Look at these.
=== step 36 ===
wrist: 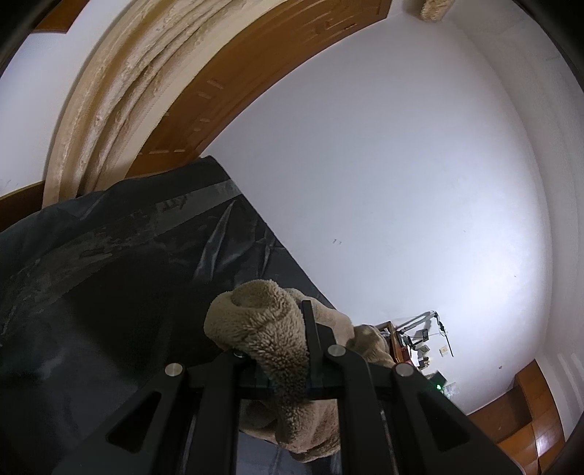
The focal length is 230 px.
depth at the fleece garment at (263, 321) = 0.3 ft
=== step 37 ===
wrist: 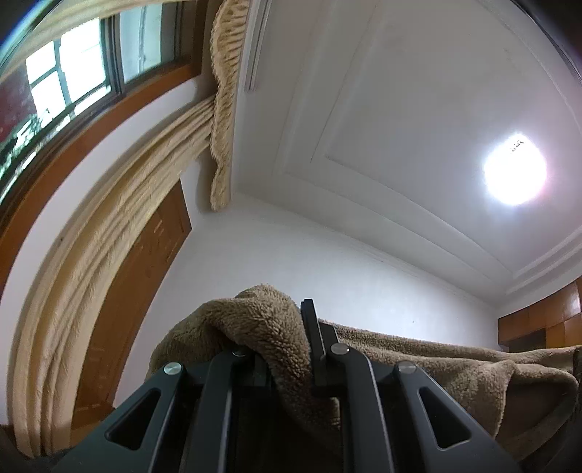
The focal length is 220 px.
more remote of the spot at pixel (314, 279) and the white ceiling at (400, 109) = The spot at pixel (314, 279)
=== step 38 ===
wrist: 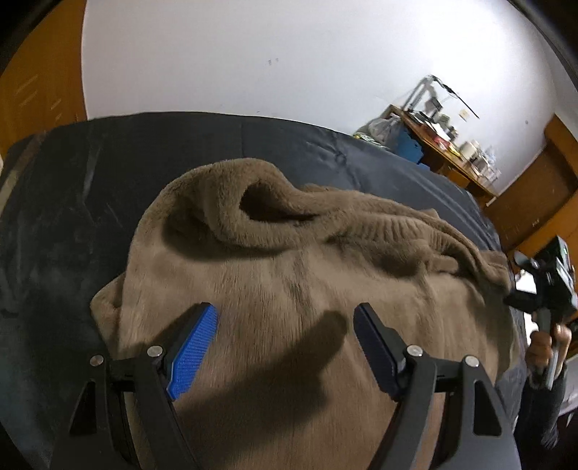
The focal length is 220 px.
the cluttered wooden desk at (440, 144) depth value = 4.1 ft
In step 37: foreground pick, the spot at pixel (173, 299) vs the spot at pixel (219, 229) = The spot at pixel (173, 299)
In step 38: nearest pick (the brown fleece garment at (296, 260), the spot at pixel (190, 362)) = The spot at pixel (190, 362)
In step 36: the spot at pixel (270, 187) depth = 5.4 ft
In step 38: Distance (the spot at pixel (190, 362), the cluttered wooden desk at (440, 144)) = 6.1 ft
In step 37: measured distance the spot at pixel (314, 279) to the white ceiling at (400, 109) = 5.7 ft
